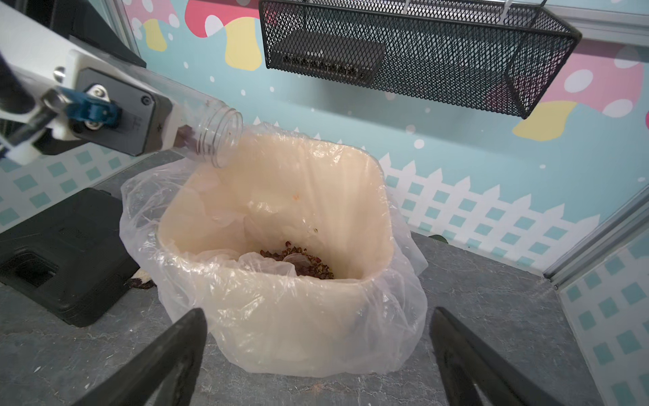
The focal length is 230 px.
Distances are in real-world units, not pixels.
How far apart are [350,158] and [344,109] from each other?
25.7 cm

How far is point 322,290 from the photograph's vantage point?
0.162 meters

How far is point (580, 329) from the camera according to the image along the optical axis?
1.528ft

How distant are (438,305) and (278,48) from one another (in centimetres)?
51.8

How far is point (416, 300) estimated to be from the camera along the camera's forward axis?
0.183 meters

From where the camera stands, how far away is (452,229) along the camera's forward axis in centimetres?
60.7

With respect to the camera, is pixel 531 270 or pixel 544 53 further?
pixel 531 270

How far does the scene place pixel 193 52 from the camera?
59.4 centimetres

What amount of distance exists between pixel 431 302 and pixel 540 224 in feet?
1.056

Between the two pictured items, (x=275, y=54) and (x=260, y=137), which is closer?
(x=260, y=137)

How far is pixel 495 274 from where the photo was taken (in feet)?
1.697

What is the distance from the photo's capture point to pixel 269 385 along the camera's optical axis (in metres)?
0.332

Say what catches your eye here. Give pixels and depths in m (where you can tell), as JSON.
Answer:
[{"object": "lidless clear jar", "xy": [214, 135]}, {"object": "cream bin", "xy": [358, 203], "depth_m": 0.332}]

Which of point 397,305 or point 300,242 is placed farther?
point 300,242

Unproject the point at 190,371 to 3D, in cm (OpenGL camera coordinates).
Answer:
(-4.7, -6.0, -8.3)

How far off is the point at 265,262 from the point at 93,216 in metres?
0.478

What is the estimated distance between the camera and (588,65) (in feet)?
1.187

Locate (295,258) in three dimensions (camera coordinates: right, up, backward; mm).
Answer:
(-45, -108, -426)
